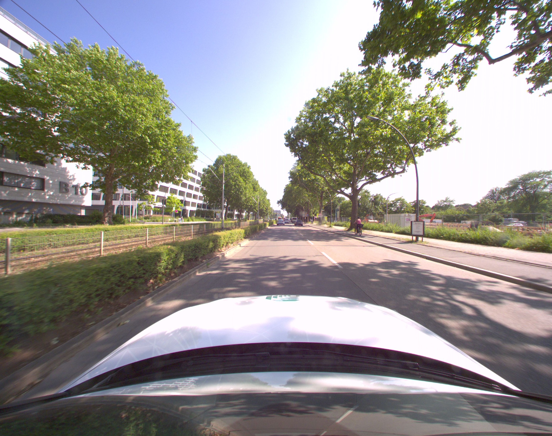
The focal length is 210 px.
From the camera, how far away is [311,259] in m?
7.89

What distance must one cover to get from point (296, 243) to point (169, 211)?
168ft

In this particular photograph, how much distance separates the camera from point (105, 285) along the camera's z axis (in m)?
3.15

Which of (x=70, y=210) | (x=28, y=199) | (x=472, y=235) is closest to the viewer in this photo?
(x=472, y=235)

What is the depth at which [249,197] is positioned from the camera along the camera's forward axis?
7658cm

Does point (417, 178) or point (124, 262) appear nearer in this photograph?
point (124, 262)

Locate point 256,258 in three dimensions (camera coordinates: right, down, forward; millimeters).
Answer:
(-933, 1636, 8207)

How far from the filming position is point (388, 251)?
1083cm

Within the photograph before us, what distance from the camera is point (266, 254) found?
9.21 m

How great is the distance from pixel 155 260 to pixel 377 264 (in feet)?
22.4

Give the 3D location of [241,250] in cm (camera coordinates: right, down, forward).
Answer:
(-192, 169, 1045)

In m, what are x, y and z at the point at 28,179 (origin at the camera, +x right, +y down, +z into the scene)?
(-32.87, -4.83, 27.00)

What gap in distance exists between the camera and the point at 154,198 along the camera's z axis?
181ft

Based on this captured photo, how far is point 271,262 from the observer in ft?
24.2

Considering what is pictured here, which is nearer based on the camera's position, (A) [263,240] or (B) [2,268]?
(B) [2,268]

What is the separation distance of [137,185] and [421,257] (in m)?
36.2

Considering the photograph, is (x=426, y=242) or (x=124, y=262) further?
(x=426, y=242)

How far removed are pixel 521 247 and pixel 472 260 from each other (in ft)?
17.2

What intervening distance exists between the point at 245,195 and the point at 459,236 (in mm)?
65342

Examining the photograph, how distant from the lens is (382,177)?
78.8 ft

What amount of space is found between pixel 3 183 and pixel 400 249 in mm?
42243

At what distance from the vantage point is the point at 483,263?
7.16 metres

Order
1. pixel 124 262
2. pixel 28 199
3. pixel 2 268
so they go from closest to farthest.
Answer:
pixel 124 262, pixel 2 268, pixel 28 199
